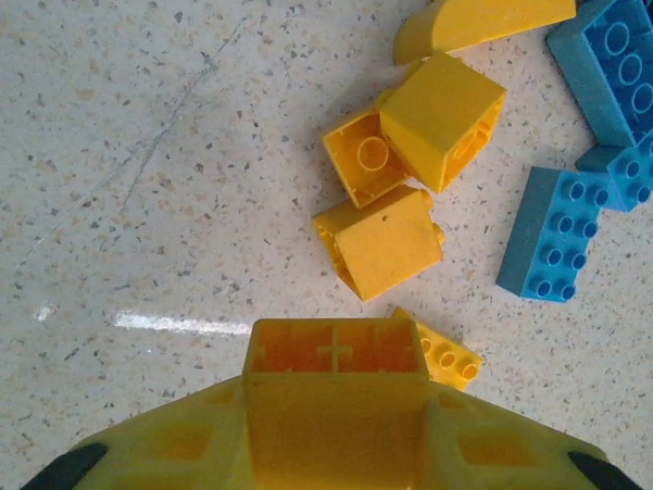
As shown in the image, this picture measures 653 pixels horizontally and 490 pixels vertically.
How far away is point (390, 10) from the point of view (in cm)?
17.1

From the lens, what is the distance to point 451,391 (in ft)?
0.270

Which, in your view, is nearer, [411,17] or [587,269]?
[411,17]

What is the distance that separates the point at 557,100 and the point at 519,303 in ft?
0.349

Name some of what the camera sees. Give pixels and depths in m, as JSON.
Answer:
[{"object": "flat yellow lego", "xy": [448, 353], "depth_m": 0.200}]

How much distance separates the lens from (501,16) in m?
0.151

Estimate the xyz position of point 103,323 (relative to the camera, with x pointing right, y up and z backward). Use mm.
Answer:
(-91, -32, -171)

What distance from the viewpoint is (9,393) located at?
0.550ft

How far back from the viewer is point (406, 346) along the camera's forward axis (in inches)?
3.59

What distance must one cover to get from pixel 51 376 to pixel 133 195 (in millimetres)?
82

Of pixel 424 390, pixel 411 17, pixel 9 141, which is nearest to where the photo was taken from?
pixel 424 390

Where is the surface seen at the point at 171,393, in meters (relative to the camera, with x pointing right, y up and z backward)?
(-0.069, -0.066, -0.187)

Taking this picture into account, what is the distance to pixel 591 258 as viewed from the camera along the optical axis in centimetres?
23.8

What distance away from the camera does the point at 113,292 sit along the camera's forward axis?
16.9 centimetres

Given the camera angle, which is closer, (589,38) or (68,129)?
(68,129)

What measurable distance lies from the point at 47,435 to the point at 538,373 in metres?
0.255

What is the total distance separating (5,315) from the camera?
0.525 ft

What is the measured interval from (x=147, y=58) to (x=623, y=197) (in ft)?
0.733
